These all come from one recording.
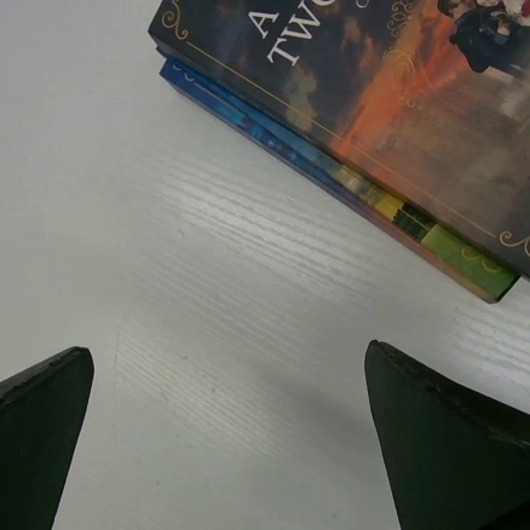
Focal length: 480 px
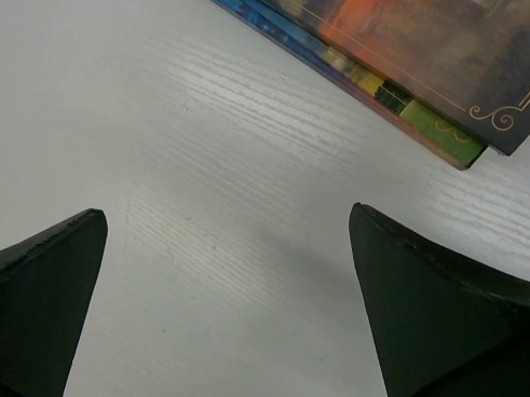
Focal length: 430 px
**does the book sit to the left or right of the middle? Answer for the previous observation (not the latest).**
right

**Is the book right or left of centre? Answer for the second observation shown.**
right

